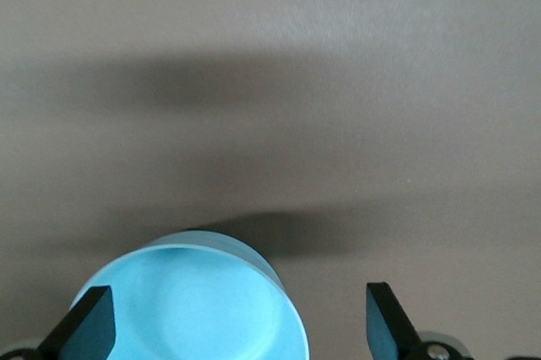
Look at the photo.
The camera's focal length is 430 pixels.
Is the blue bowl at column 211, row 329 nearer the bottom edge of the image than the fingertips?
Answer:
yes
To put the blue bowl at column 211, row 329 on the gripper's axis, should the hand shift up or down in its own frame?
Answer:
down
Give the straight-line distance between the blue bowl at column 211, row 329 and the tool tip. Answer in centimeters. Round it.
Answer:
around 10 centimeters
